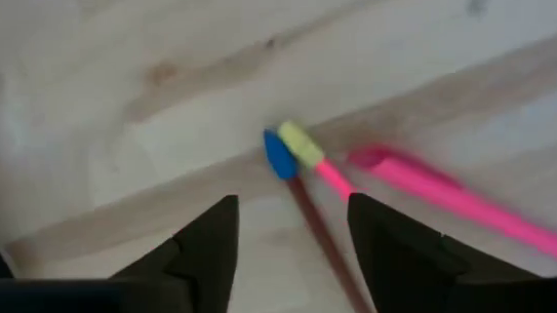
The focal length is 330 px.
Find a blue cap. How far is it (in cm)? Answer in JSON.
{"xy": [280, 155], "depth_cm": 16.4}
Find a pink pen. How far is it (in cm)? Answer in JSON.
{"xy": [463, 202], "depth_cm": 15.1}
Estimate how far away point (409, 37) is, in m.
0.146
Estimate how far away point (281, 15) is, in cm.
15.3
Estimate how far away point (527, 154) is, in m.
0.148
